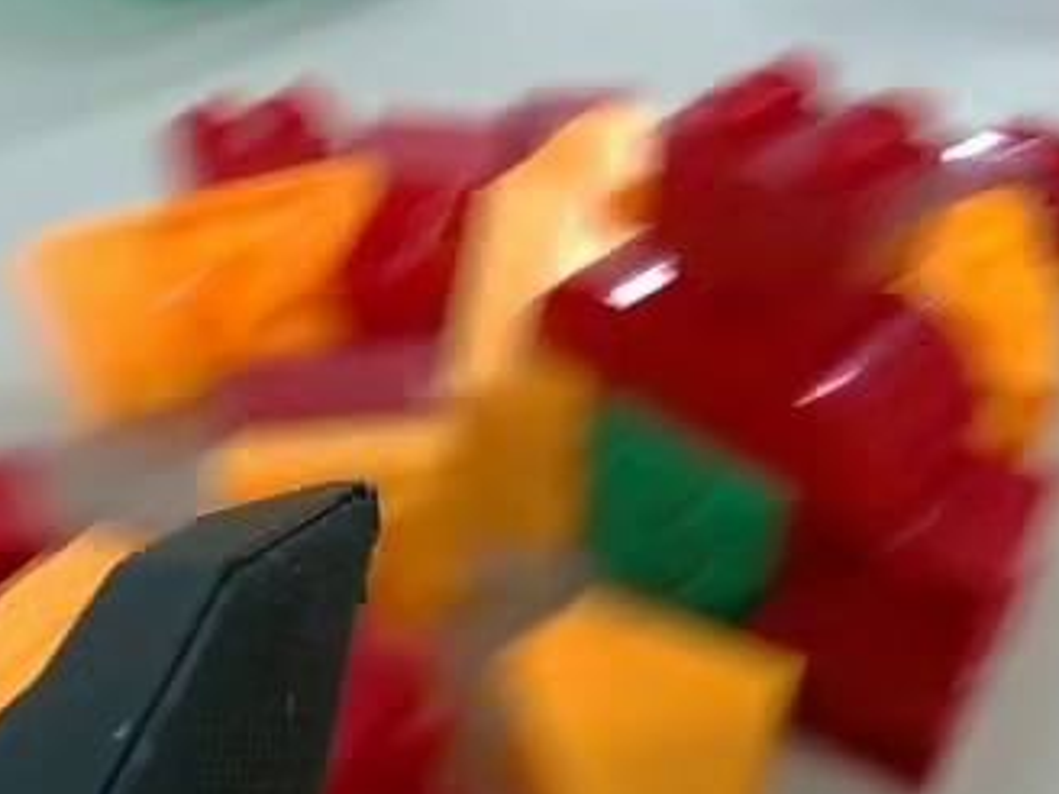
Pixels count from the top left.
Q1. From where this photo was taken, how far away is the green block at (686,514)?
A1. I'd estimate 171 mm.

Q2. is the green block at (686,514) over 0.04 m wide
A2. No

